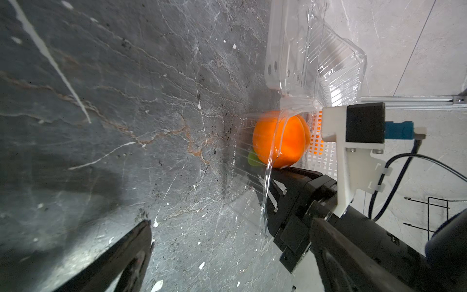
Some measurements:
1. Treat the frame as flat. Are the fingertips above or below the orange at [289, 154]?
below
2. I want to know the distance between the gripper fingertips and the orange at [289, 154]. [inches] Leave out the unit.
4.3
